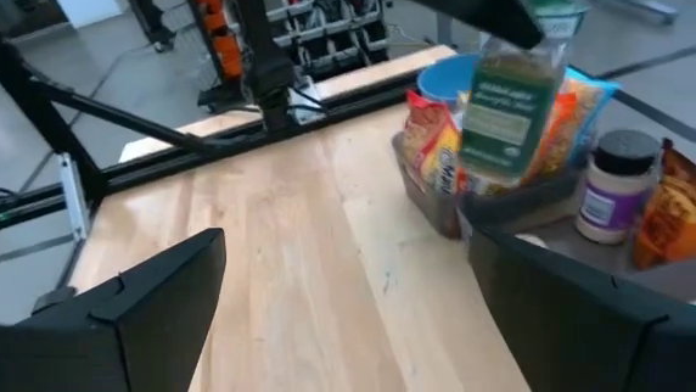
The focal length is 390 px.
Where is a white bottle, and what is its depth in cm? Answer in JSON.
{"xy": [611, 185], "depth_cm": 35.9}
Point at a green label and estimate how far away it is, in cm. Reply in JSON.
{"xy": [511, 82], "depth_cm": 21.5}
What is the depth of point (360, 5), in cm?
222.4
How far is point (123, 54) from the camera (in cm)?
442.2
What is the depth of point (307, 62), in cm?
231.7
